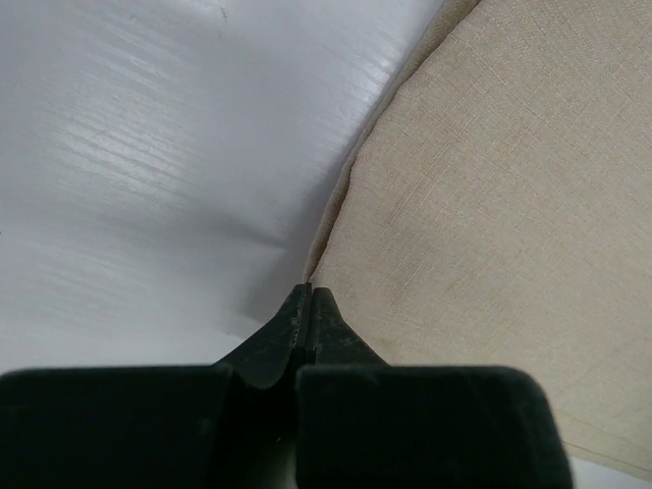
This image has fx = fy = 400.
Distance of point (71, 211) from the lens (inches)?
about 5.7 inches

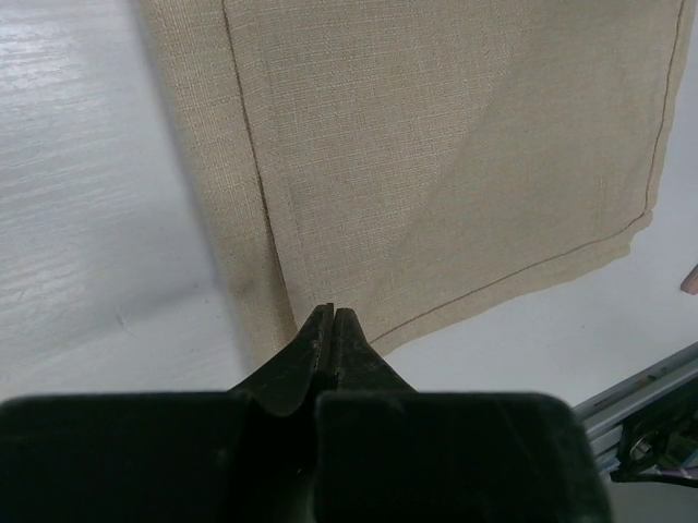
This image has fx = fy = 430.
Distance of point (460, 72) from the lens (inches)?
about 7.1 inches

